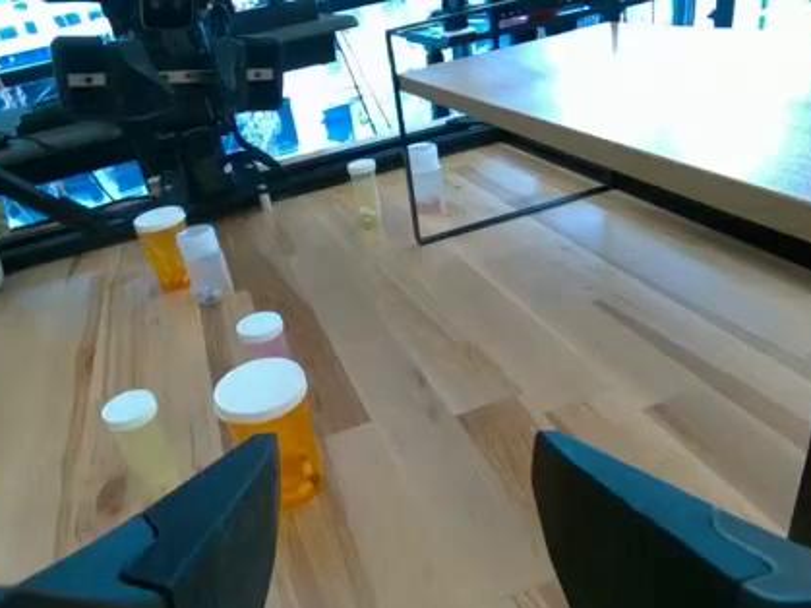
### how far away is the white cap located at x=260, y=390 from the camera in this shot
296 mm.

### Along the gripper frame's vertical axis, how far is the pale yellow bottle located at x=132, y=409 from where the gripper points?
81 mm down.

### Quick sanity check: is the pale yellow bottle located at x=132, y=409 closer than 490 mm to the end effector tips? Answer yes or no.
Yes.

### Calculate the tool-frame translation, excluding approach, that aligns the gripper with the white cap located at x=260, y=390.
55 mm left and 66 mm down.

